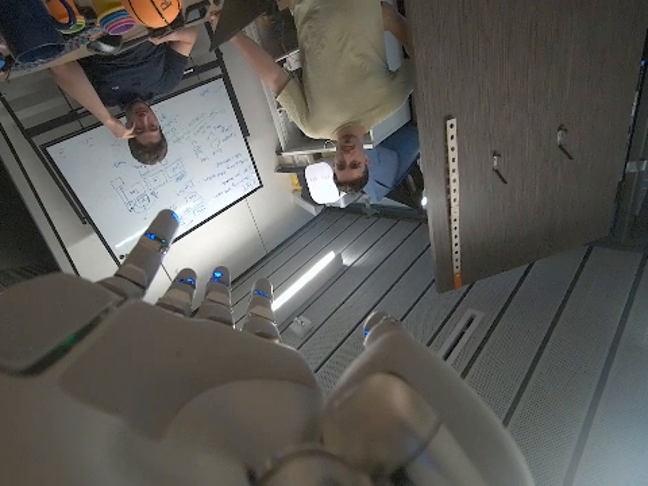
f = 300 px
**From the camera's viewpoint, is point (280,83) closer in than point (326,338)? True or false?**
true

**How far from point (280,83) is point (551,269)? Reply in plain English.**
They're about 1.89 m apart.

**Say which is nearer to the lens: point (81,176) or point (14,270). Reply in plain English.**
The nearer one is point (14,270).

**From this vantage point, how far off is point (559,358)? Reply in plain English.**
It's roughly 1.59 m from the lens.

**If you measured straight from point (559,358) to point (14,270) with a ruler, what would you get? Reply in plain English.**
About 2.09 m.

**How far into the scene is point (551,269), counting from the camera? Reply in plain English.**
That's 2.05 m.

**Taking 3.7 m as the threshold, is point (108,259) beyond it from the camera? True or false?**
false

